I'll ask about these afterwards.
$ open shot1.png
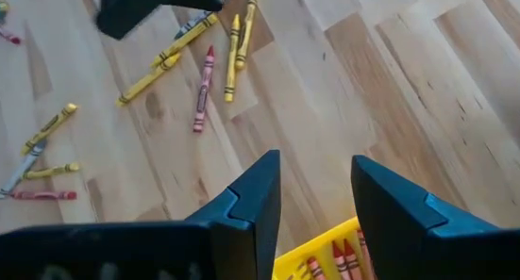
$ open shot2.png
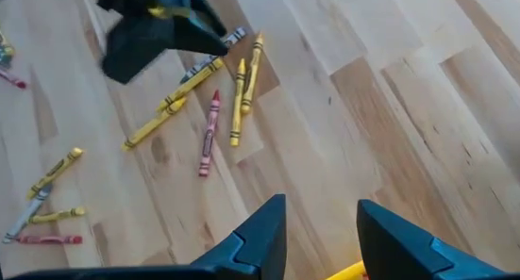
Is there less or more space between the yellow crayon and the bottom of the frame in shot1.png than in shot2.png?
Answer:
More
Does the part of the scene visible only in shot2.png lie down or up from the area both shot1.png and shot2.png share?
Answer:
Up
